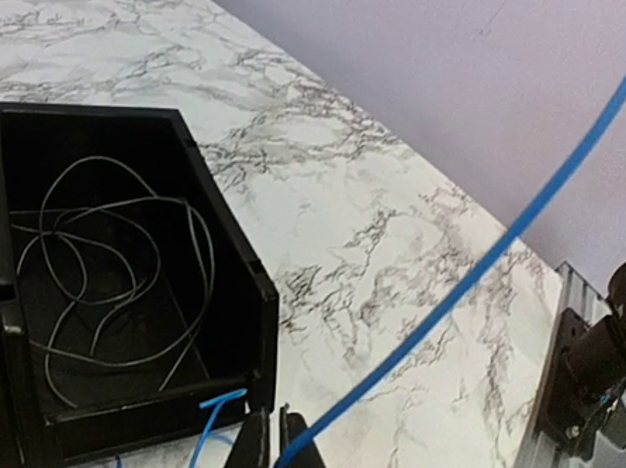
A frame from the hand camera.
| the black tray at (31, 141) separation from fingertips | 0.215 m |
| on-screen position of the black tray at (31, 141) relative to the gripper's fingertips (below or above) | above |
